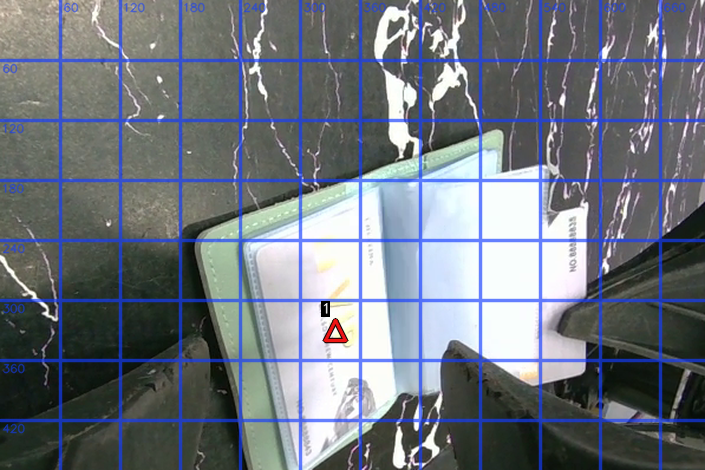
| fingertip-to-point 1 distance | 3.3 cm. |
